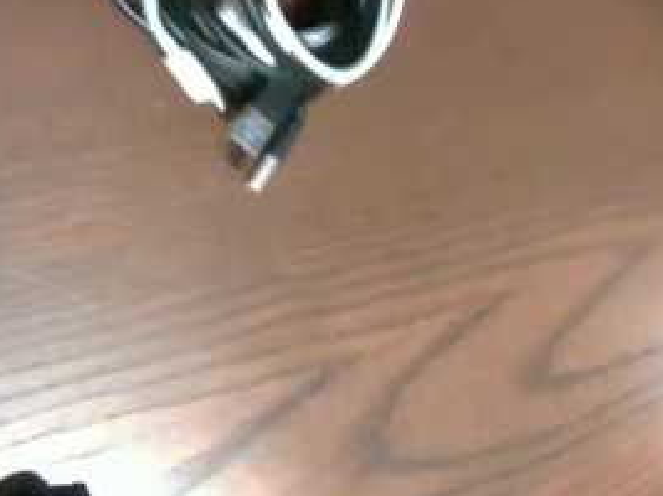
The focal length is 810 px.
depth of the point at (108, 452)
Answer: 30.2cm
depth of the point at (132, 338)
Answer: 30.3cm
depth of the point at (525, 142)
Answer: 37.8cm
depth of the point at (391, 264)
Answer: 35.0cm
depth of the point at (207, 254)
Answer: 31.3cm
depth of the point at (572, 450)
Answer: 40.9cm
